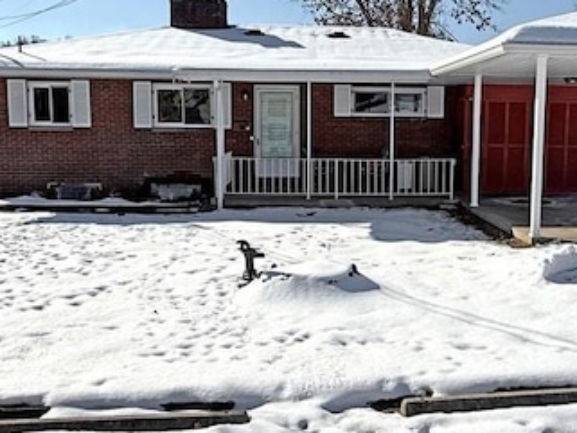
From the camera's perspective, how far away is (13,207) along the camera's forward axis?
12661 mm

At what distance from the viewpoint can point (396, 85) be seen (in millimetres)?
13379

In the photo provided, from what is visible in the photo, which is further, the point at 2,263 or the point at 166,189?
the point at 166,189

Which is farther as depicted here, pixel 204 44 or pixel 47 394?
pixel 204 44

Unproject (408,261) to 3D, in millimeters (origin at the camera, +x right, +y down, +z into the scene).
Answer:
(1395, 515, 7623)

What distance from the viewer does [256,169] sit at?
45.0ft

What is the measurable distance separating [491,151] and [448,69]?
11.1 ft

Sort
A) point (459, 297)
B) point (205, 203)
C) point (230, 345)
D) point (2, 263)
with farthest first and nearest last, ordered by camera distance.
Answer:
point (205, 203)
point (2, 263)
point (459, 297)
point (230, 345)

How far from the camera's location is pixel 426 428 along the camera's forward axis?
3.70 meters

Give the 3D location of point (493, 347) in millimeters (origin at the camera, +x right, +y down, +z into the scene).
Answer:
(1492, 953, 4765)

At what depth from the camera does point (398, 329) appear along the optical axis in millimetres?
5254

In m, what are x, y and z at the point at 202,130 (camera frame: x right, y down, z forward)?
(-1.70, -1.75, 13.74)

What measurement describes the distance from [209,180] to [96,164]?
2.23m

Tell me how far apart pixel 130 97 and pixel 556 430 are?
11647mm

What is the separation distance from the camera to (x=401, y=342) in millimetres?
4971

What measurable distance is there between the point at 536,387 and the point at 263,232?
19.7 feet

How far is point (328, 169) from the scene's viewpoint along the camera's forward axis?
44.3 feet

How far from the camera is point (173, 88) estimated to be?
13.7m

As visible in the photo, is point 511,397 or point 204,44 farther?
point 204,44

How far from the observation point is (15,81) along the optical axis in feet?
44.6

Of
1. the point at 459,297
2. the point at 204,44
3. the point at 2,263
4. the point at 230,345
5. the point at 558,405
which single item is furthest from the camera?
the point at 204,44

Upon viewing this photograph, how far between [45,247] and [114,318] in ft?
11.7

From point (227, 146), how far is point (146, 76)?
2121mm
